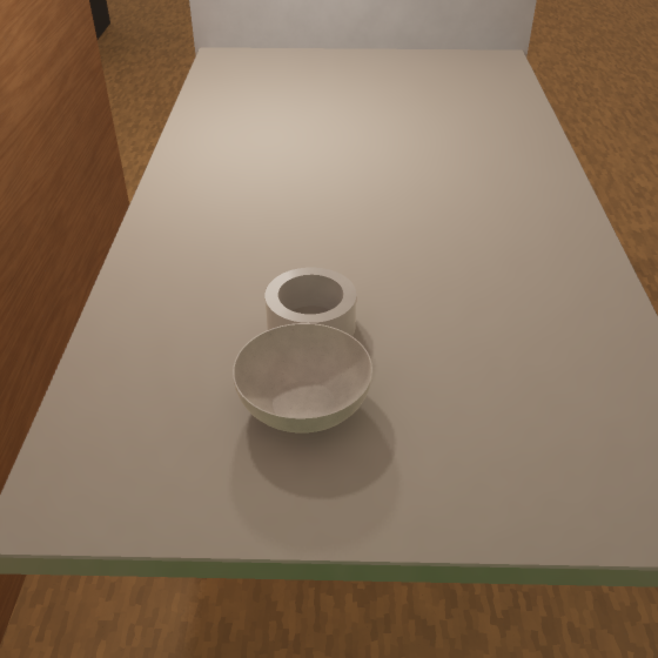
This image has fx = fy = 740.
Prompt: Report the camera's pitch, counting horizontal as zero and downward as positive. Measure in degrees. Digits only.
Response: 40

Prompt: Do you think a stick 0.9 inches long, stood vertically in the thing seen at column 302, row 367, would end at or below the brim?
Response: Yes

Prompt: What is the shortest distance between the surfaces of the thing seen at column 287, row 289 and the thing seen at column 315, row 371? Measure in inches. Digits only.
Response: 0.3

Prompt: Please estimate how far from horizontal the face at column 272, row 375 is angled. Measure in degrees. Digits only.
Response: 37

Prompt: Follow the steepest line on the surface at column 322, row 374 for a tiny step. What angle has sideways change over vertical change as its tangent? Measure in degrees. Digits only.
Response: 57

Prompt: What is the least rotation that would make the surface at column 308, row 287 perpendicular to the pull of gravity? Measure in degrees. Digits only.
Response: 90

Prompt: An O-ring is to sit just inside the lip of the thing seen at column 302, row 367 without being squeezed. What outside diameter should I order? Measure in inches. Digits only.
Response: 5.5

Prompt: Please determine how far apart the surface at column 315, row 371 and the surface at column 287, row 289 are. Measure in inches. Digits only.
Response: 4.8

